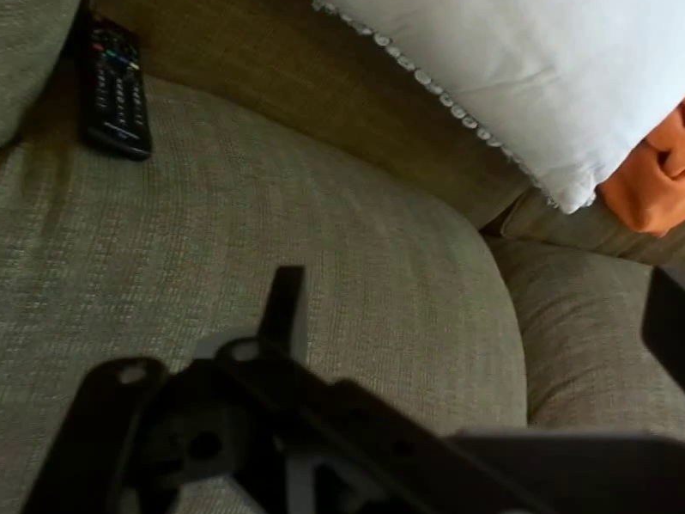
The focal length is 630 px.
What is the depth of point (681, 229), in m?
0.899
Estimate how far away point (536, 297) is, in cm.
79.2
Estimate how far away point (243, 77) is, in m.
0.619
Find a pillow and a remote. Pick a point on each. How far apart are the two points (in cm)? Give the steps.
Pillow: pixel (560, 15), depth ≈ 48.4 cm
Remote: pixel (113, 98), depth ≈ 47.2 cm
Offset in the image plane ≈ 34.5 cm
Depth offset = 48.4 - 47.2 = 1.2 cm
Total distance = √(offset in the image plane² + depth offset²) = √(34.5² + 1.2²) = 34.5 cm
